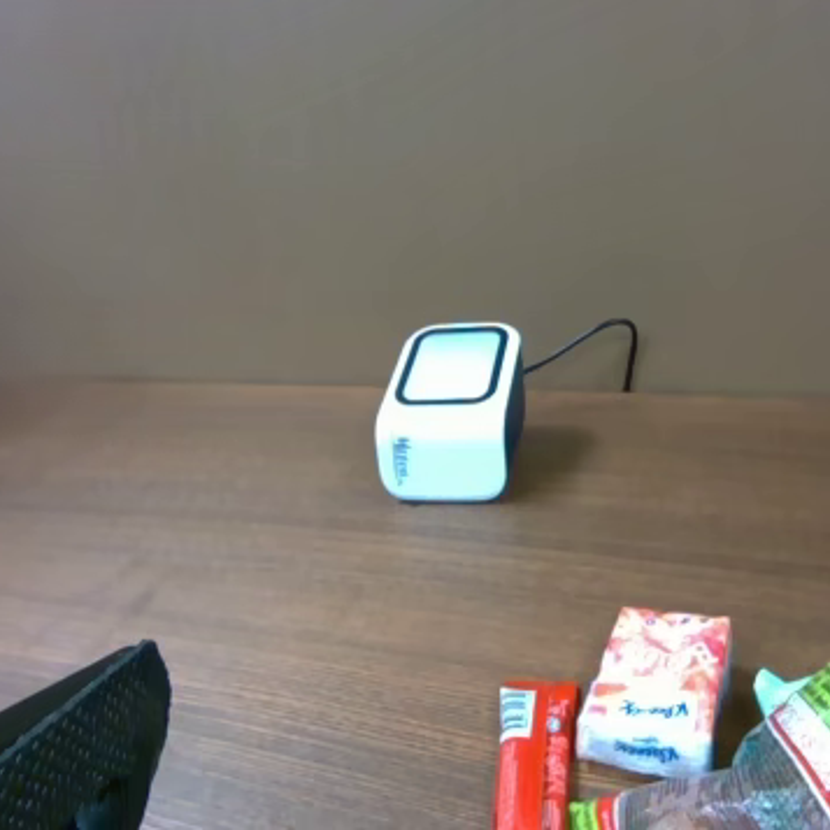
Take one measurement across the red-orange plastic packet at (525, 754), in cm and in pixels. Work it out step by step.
True span ~ 2.8 cm
Edges: (501, 753), (571, 758)
Span in the image = sqrt((571 - 501)**2 + (758 - 753)**2) = 70 px
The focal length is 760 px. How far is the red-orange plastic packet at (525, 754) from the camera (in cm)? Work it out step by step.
Distance = focal length * true span / span in the image = 760 * 2.8 / 70 = 30.4 cm
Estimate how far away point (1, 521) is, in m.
0.549
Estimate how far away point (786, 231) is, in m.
0.552
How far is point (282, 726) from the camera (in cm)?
34.4
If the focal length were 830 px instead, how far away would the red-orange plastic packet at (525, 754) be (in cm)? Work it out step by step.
Distance = focal length * true span / span in the image = 830 * 2.8 / 70 = 33.2 cm
